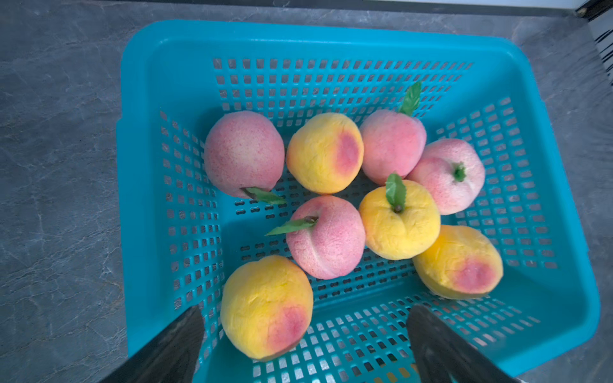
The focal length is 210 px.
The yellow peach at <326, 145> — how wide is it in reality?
2.8 inches or so.

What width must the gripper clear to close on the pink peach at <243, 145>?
The pink peach at <243, 145>: about 2.6 inches.

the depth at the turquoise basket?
Looks like 6.3 inches.

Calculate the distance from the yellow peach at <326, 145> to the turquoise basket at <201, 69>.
My estimate is 4.3 inches.

